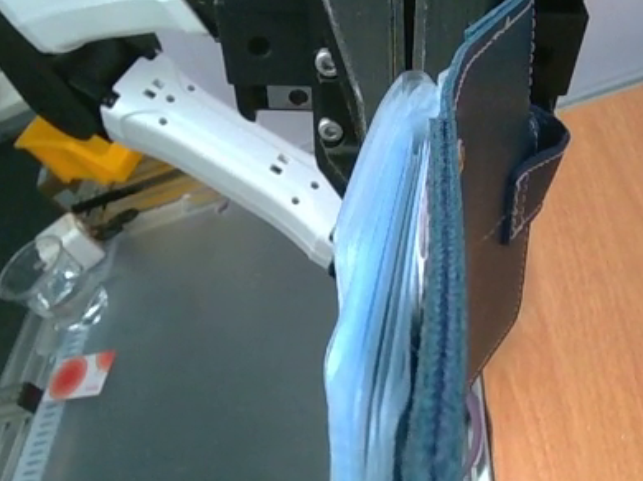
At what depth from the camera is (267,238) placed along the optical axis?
29.76 inches

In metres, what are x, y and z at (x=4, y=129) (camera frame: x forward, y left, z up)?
(1.326, 0.607, 0.211)

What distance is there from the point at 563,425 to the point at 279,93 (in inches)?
14.31

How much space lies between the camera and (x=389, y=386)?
0.227 ft

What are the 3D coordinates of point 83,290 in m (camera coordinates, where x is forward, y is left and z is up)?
(0.805, 0.284, -0.061)

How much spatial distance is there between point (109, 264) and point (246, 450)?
393 millimetres

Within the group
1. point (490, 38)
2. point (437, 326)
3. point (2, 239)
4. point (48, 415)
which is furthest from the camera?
point (2, 239)

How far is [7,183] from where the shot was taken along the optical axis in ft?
11.08

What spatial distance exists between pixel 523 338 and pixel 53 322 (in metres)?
0.56

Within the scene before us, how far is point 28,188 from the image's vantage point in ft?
10.56

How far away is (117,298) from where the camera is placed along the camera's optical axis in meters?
0.81

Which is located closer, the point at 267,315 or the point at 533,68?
the point at 533,68

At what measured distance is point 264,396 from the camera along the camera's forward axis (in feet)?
1.99

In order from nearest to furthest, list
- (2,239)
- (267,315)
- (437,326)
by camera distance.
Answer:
1. (437,326)
2. (267,315)
3. (2,239)

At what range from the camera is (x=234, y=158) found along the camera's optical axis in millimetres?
465

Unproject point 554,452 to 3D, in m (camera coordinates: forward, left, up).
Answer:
(0.446, -0.169, -0.153)

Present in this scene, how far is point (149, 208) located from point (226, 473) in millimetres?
448

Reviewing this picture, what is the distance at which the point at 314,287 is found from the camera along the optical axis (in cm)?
66.9

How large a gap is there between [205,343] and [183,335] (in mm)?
37

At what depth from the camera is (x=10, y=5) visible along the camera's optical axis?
414 millimetres

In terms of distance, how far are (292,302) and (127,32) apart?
348mm

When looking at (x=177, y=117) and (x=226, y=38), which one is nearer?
(x=226, y=38)

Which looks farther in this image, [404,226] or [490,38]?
[490,38]
